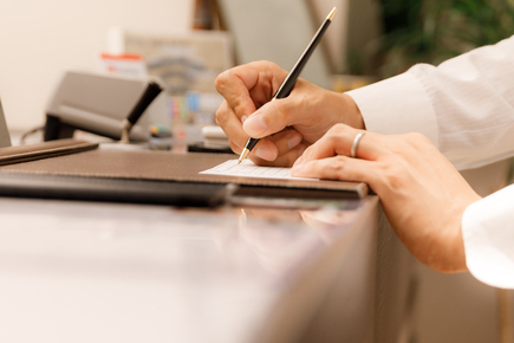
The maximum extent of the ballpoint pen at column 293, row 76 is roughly 136 millimetres.
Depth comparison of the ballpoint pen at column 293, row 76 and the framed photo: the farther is the framed photo.
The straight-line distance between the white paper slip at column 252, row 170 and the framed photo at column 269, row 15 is 761 millimetres.
